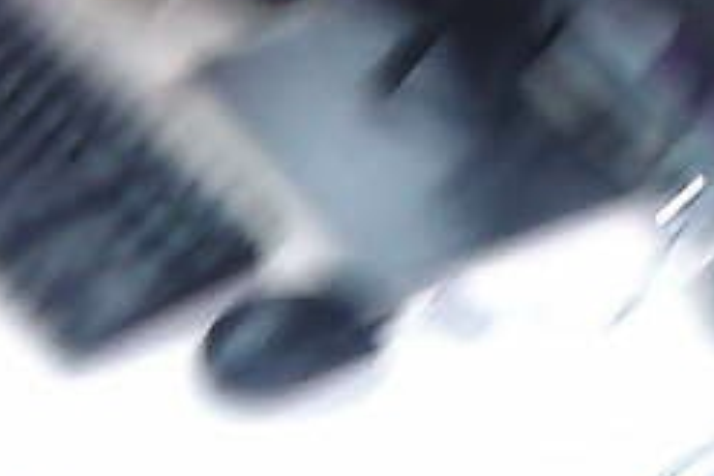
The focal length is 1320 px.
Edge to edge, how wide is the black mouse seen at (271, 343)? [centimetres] Something like 5.0cm.
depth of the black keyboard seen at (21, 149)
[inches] That's 28.9in.
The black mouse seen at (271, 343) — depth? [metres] About 0.681m from the camera.
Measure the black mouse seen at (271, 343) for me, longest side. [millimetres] Around 90mm, longest side.
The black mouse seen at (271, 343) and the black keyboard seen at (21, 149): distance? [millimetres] My estimate is 189mm.
